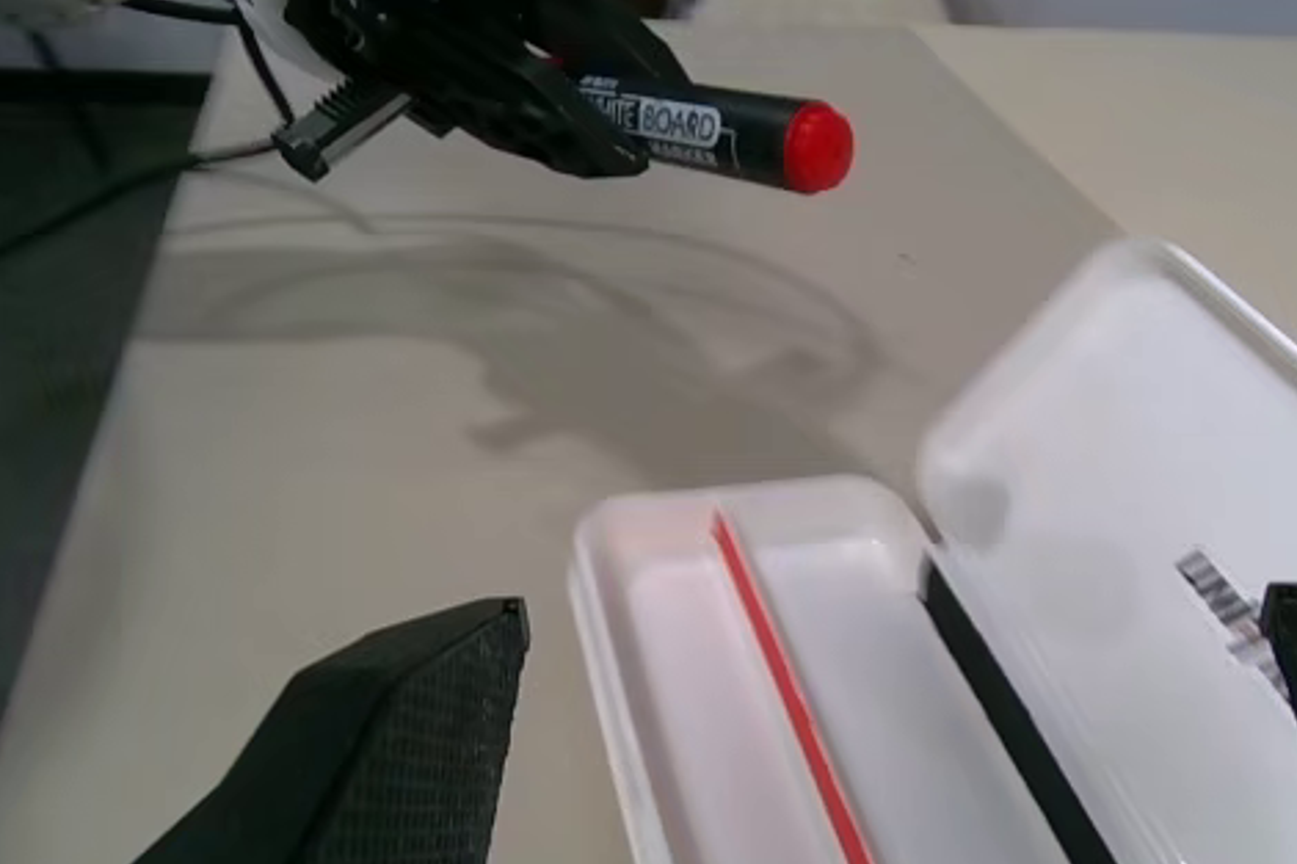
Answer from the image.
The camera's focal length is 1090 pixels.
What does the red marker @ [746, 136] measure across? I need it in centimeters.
Something like 1.7 cm.
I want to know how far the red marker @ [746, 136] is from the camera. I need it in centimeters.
Approximately 23.7 cm.
